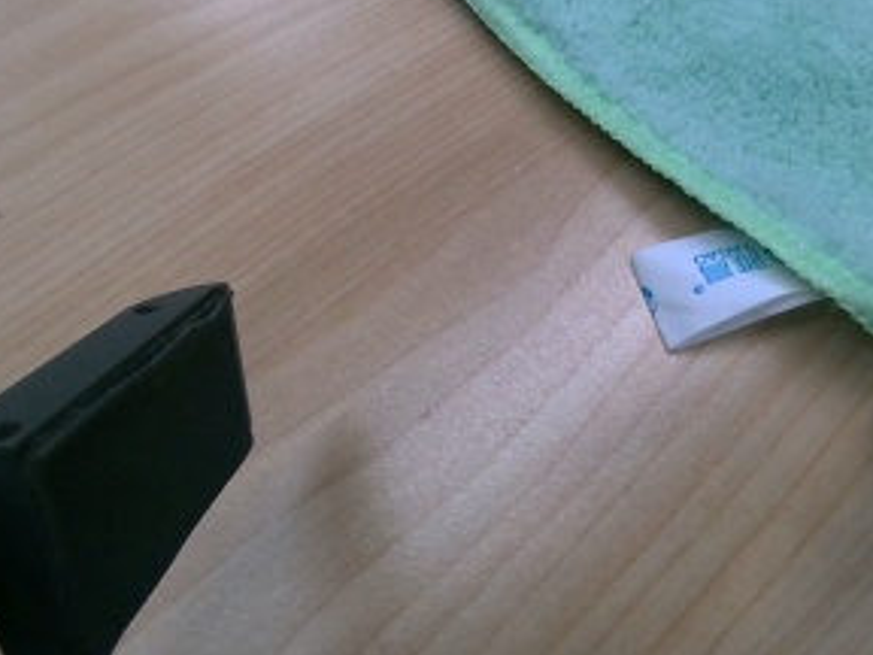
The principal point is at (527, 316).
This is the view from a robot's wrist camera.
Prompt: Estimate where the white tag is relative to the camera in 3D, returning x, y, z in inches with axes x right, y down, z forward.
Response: [1.4, -0.2, 4.8]

